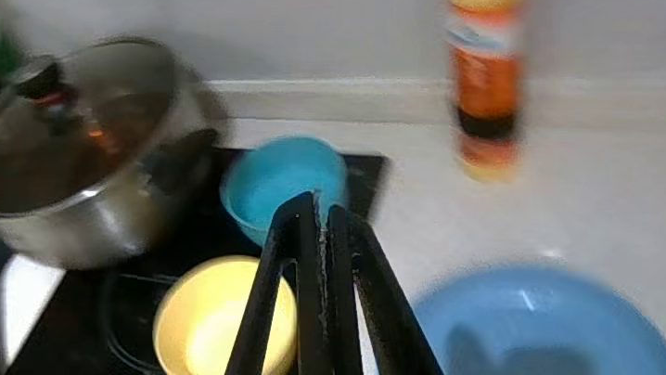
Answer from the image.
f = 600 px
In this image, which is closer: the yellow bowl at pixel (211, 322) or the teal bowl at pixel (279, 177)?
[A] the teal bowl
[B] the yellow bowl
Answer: B
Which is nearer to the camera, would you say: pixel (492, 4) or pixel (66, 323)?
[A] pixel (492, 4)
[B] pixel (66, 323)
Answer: A
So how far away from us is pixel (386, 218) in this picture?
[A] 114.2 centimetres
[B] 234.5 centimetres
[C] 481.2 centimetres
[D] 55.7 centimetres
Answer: D
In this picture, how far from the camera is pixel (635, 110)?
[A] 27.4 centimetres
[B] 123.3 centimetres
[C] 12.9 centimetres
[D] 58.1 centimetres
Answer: D
